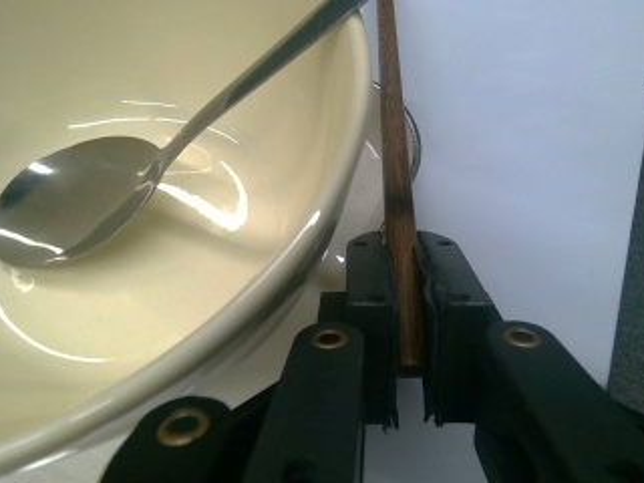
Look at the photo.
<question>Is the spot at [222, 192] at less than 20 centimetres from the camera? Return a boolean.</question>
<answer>True</answer>
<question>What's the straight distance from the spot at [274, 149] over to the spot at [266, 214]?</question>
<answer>The distance from the spot at [274, 149] to the spot at [266, 214] is 1.7 centimetres.</answer>
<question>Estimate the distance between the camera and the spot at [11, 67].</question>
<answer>The z-distance from the camera to the spot at [11, 67] is 11.8 centimetres.</answer>
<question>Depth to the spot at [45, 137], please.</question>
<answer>In this image, the depth of the spot at [45, 137] is roughly 12.8 centimetres.</answer>
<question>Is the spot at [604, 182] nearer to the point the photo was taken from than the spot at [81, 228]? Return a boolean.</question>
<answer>False</answer>
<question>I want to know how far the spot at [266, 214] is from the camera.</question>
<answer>Seen from the camera, the spot at [266, 214] lies at a depth of 12.0 centimetres.</answer>
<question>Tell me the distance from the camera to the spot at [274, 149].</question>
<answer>The camera depth at the spot at [274, 149] is 11.8 centimetres.</answer>
